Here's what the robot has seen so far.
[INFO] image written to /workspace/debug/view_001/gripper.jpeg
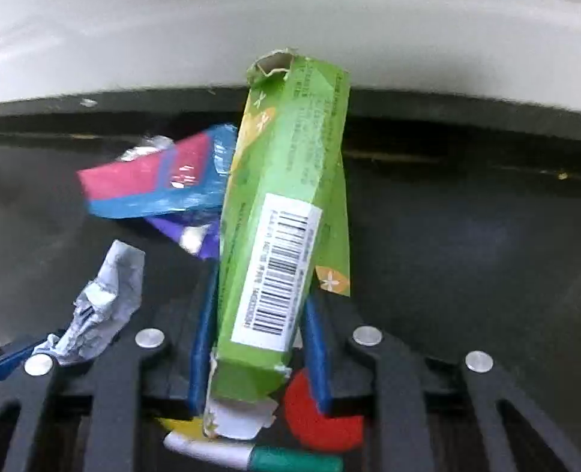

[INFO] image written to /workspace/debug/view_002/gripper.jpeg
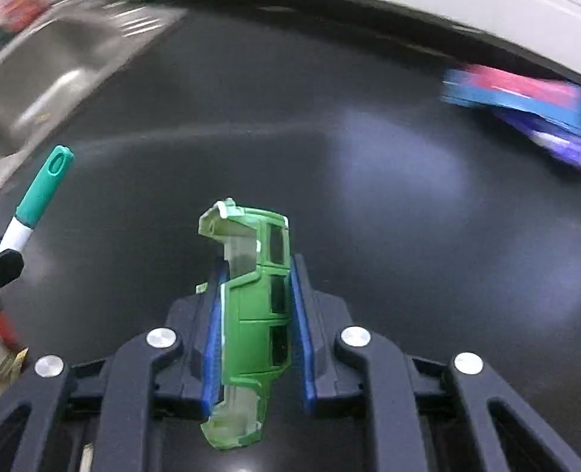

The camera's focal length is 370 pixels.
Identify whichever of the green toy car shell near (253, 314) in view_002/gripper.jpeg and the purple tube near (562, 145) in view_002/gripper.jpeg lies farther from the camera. the purple tube
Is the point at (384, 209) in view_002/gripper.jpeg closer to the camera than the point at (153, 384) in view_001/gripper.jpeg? no
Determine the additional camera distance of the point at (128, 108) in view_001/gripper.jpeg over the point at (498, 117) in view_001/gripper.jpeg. 6.7 centimeters
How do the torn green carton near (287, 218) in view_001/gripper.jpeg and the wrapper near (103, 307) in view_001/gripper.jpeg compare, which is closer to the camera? the torn green carton
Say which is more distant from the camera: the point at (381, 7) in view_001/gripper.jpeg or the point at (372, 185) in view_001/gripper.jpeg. the point at (372, 185) in view_001/gripper.jpeg
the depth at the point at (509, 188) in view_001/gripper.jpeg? 18.4 centimeters
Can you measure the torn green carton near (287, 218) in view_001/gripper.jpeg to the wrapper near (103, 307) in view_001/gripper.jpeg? 9.8 centimeters
